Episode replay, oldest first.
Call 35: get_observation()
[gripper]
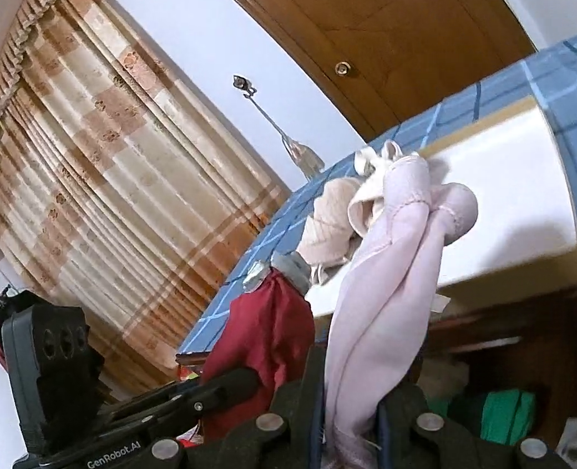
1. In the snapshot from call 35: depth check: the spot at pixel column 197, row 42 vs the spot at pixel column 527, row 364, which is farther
The spot at pixel column 197, row 42 is the farther one.
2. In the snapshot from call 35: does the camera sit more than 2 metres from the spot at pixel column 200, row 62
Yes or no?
No.
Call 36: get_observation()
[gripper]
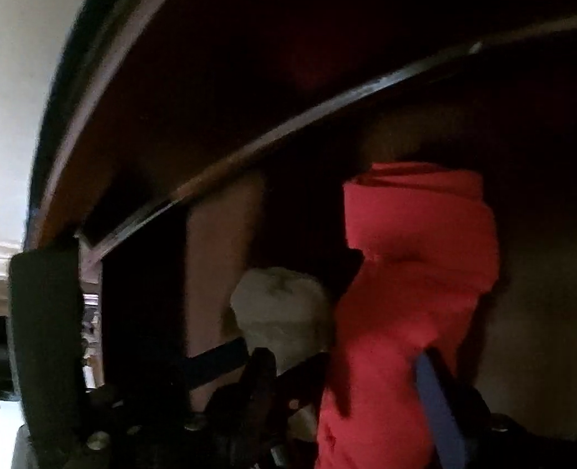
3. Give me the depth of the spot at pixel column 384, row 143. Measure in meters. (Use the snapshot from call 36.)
It's about 0.20 metres away.
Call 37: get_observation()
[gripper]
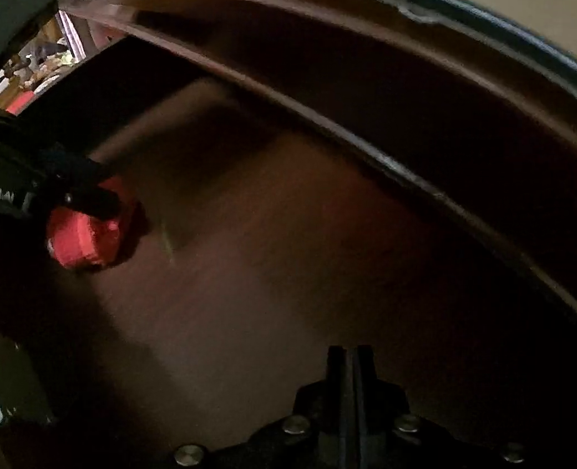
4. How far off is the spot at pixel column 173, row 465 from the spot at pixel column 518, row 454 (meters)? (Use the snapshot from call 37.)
About 0.08 metres apart.
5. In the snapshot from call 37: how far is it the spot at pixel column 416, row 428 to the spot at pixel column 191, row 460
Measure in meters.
It's about 0.06 metres.
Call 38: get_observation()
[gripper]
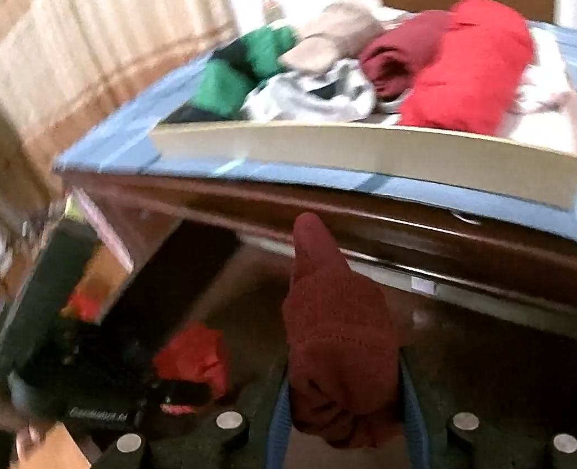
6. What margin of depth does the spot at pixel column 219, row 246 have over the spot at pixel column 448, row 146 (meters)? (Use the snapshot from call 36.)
0.12 metres behind.
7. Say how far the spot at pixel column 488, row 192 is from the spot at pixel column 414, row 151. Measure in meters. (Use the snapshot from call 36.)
Roughly 0.05 metres.
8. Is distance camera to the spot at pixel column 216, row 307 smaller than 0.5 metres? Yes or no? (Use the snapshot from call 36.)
Yes.
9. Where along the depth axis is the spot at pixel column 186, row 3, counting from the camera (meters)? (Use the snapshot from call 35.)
Roughly 1.31 metres from the viewpoint.
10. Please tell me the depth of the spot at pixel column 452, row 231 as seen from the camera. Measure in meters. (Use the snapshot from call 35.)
Depth: 0.11 metres.
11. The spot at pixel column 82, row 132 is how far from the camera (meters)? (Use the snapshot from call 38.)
Around 1.66 metres.
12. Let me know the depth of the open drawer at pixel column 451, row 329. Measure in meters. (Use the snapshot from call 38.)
Around 0.25 metres.
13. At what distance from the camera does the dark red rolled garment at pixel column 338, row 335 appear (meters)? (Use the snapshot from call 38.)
Around 0.10 metres.
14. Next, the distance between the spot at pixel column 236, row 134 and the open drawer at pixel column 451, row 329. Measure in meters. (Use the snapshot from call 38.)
About 0.23 metres.
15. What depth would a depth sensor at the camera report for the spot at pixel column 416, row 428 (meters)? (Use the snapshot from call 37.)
Somewhere near 0.07 metres.
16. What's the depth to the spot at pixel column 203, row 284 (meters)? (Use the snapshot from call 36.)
Roughly 0.31 metres from the viewpoint.
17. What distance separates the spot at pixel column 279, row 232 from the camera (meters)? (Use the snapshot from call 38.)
The camera is 0.23 metres from the spot at pixel column 279, row 232.
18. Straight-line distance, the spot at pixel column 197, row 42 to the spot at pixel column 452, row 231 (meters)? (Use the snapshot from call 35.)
Approximately 1.66 metres.
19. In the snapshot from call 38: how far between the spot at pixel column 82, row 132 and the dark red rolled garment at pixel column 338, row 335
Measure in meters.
About 2.09 metres.
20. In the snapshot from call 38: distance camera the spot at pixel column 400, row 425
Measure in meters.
Approximately 0.09 metres.
